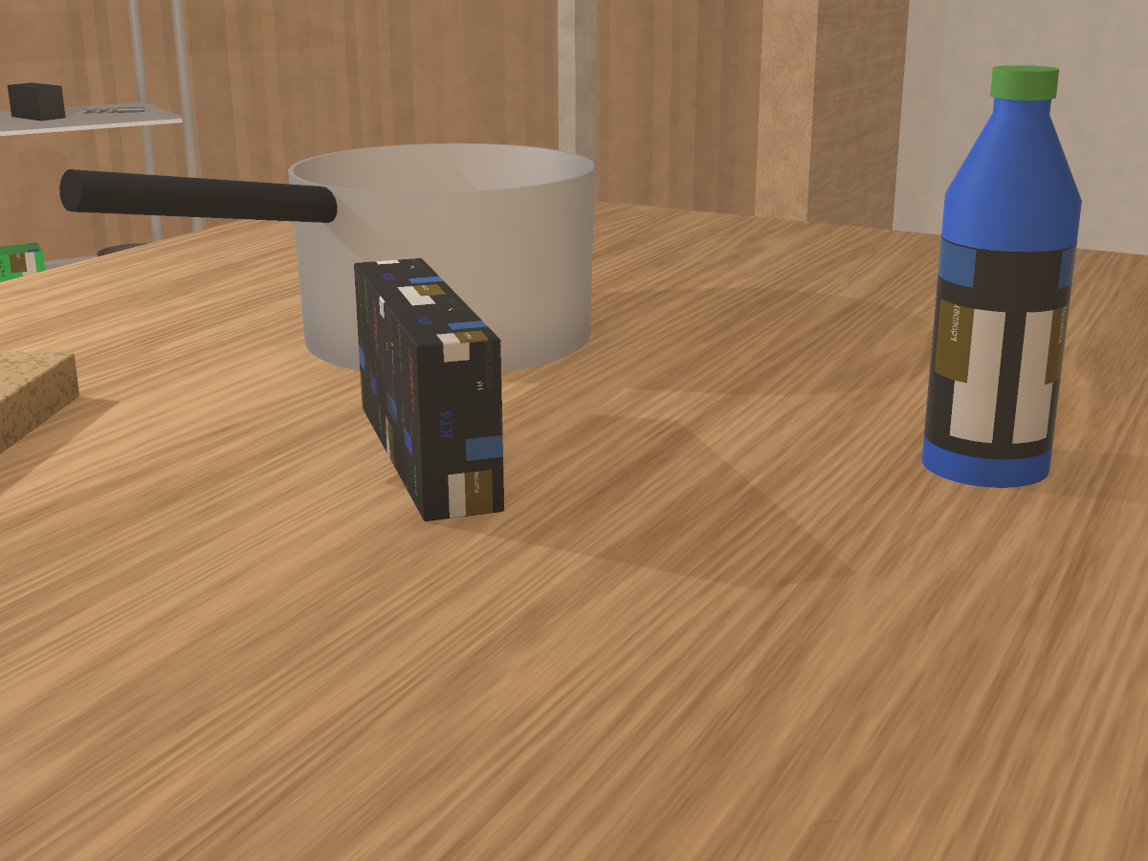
Can you tell how far the bottle at (1004,293) is from the camera (mm)? Leave out the unit. 666
The box at (431,387) further away than the pot at (458,234)? Answer yes or no. no
Tell me the distance between the camera and pixel (1014,443). I need it in mm. Leave out the unit. 690
